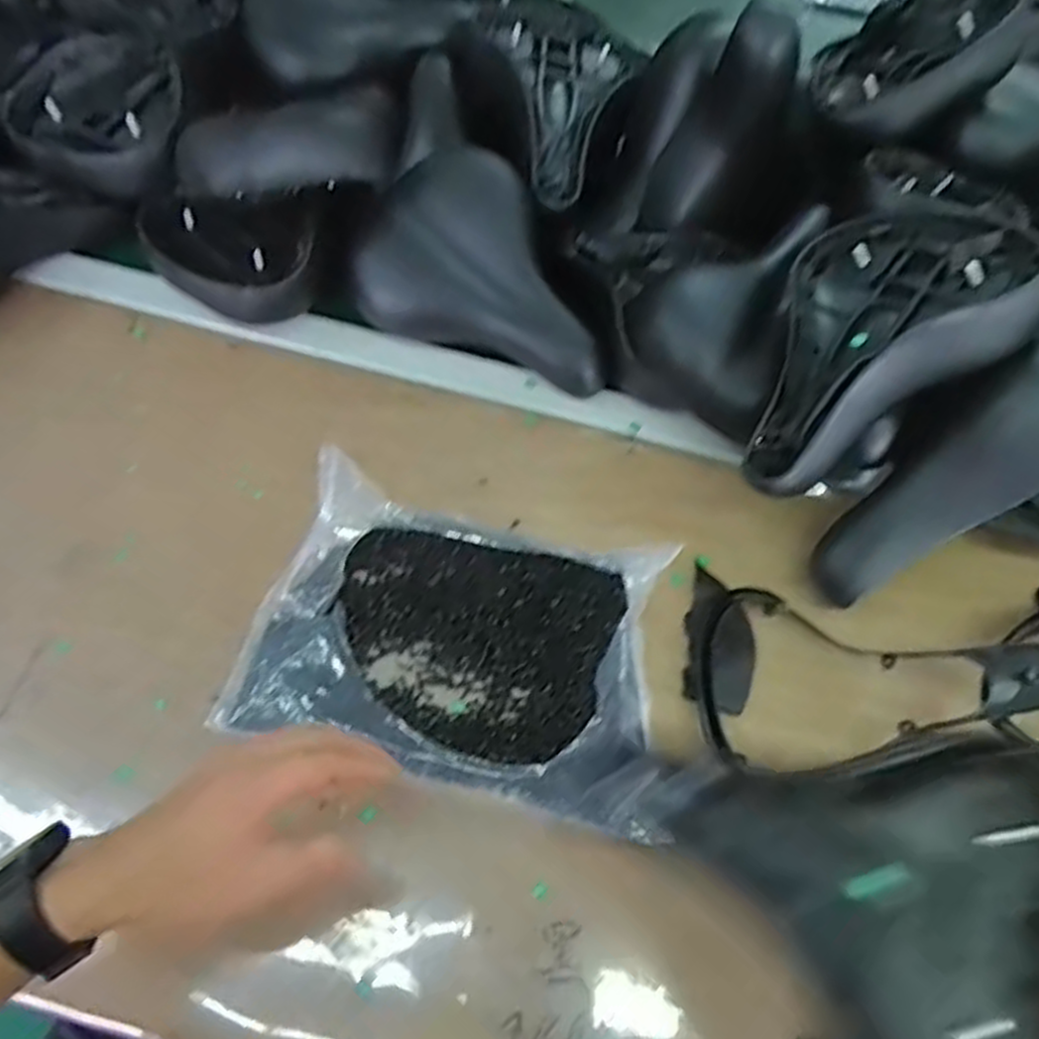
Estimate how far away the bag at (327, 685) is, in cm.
57.3
